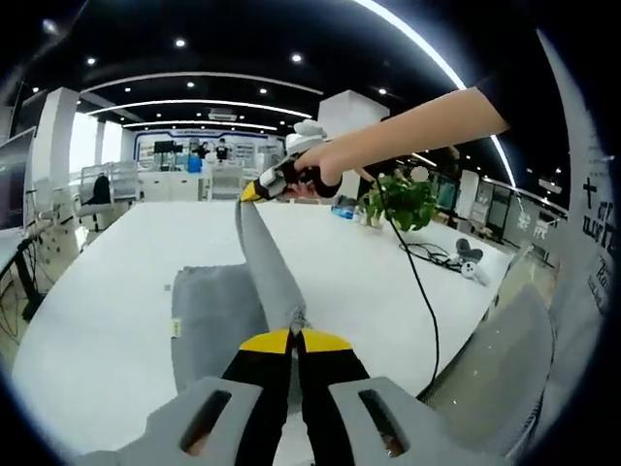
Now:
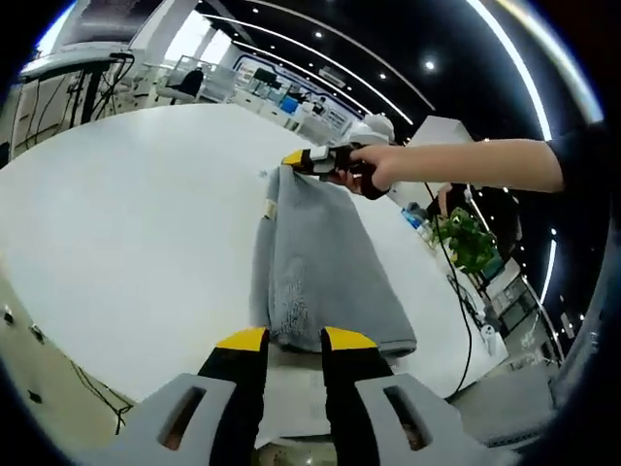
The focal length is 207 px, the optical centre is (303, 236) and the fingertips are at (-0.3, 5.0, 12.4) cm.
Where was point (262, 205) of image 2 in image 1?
[169, 326]
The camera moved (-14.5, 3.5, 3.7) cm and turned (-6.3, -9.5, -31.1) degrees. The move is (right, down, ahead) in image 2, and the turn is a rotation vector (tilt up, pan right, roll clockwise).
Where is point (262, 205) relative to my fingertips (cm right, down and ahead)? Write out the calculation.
In image 1: (169, 326)
Lens distortion: too large to triangulate
Depth by eye ≈ 26.5 cm
Right of the camera = (x − centre x) × depth ÷ focal length = (262 − 303) × 26.5 ÷ 207 = -5.2 cm
Down from the camera = (y − centre y) × depth ÷ focal length = (205 − 236) × 26.5 ÷ 207 = -4.0 cm
From the fingertips = (right, down, depth) − fingertips = (-5.2, -4.0, 26.5) − (-0.3, 5.0, 12.4) = (-4.9, -9.0, 14.1) cm
Between the fingers? no
